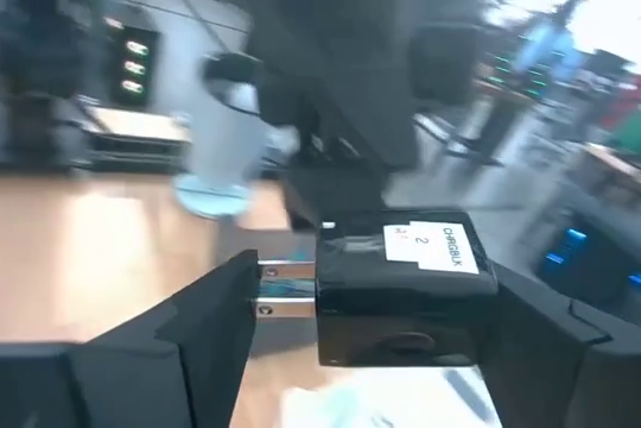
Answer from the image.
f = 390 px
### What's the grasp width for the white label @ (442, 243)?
0.5 inches

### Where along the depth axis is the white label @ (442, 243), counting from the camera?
3.5 inches

